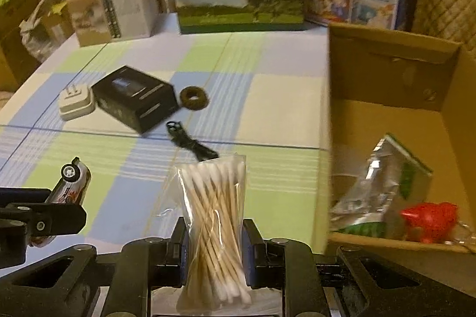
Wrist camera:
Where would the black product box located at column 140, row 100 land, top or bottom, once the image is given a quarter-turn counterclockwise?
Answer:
bottom
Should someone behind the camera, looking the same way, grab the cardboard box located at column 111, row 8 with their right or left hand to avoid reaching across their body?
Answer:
left
